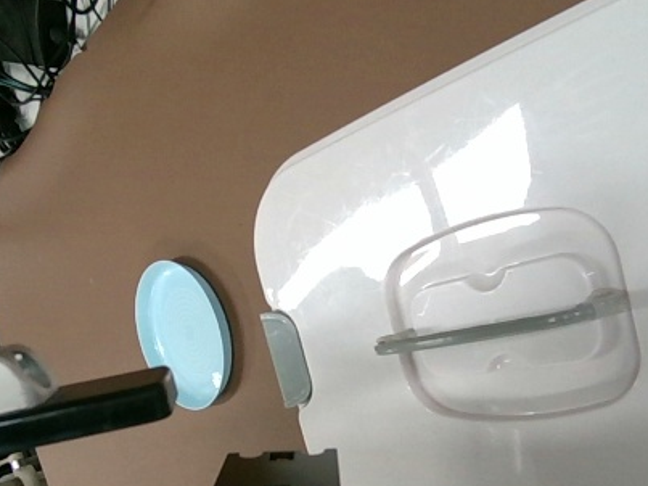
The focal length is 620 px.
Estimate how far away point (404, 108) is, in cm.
30.8
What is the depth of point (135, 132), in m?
0.759
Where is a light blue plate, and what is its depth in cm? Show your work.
Pixel: (180, 317)
Endpoints: (159, 261), (207, 406)
Span in pixels = sqrt((207 - 159)^2 + (406 - 261)^2) = 153 px
True span ≈ 18.8 cm
Depth = focal length * true span / span in pixels = 620 * 18.8 / 153 = 76.2 cm
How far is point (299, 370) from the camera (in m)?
0.406
